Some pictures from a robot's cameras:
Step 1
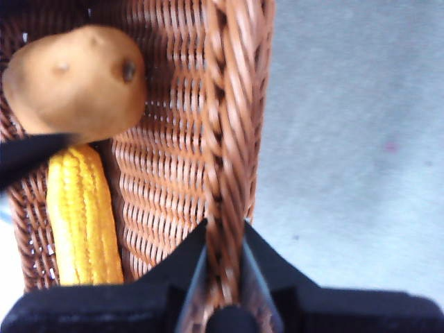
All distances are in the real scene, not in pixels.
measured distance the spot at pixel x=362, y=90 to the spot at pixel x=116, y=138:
246 millimetres.
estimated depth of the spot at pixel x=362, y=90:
322 millimetres.
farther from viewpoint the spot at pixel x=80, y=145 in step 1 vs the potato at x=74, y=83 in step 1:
The spot at pixel x=80, y=145 in step 1.
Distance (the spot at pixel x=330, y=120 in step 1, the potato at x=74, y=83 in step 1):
254 millimetres.
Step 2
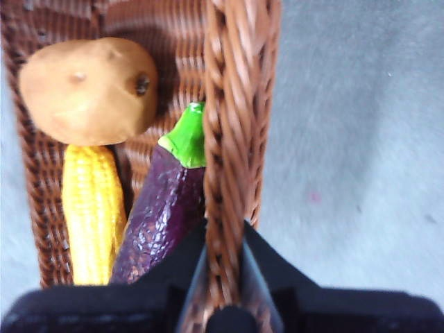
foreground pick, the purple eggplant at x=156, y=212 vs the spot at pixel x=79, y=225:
The purple eggplant at x=156, y=212.
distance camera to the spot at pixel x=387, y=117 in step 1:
319 millimetres.
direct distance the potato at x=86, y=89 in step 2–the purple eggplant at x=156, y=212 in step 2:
72 millimetres.
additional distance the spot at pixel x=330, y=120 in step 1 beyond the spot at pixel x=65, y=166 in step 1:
130 millimetres.
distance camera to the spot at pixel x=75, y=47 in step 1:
157 millimetres.
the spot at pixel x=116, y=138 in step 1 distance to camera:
217 millimetres.
